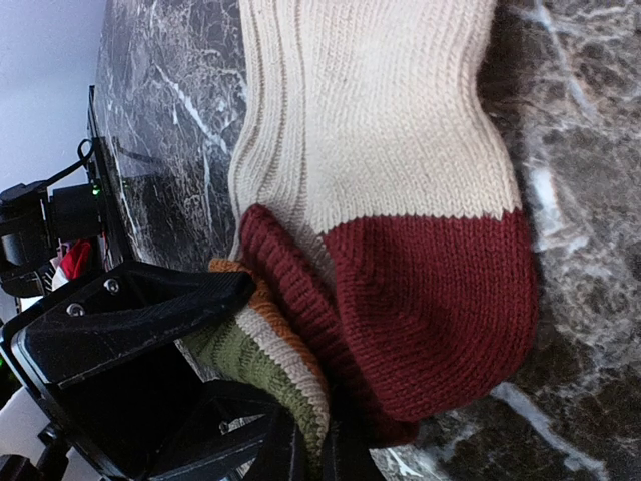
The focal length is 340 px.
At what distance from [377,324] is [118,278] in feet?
0.348

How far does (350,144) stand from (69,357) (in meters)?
0.100

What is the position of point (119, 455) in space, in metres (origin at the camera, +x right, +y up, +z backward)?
(-0.070, -0.078, -0.095)

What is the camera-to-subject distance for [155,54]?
0.172 m

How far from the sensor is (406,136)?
6.4cm

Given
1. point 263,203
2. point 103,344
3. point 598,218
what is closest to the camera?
point 598,218

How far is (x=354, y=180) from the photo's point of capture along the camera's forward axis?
77 millimetres

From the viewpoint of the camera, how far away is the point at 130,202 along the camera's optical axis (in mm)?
267

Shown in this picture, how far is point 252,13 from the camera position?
9.5cm

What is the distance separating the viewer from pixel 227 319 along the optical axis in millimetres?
90

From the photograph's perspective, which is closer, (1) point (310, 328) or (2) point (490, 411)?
(2) point (490, 411)

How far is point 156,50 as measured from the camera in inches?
6.71

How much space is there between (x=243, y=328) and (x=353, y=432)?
39 mm

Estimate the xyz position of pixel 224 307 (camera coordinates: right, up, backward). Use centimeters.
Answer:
(-2.3, -1.8, -8.8)

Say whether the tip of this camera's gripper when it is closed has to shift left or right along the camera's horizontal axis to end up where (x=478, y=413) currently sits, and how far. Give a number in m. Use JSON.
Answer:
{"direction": "right", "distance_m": 0.038}

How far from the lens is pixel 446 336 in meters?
0.063

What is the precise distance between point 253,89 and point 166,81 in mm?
94

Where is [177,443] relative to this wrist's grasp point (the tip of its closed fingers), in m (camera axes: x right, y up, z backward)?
(-0.052, -0.027, -0.018)

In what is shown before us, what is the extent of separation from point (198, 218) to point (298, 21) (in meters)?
0.103

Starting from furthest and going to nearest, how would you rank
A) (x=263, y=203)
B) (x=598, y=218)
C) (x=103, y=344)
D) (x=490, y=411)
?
(x=263, y=203) → (x=103, y=344) → (x=490, y=411) → (x=598, y=218)

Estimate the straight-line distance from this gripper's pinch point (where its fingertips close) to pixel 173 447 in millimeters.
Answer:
63

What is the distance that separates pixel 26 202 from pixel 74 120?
303 millimetres

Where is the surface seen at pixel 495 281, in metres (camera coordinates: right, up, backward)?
(0.034, -0.007, -0.056)

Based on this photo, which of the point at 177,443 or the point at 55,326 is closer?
the point at 55,326

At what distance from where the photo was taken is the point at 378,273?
2.89 inches

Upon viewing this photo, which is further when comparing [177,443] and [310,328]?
[177,443]

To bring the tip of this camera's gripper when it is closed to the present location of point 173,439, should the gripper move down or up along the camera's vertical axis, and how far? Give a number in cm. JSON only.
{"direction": "down", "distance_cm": 2.8}
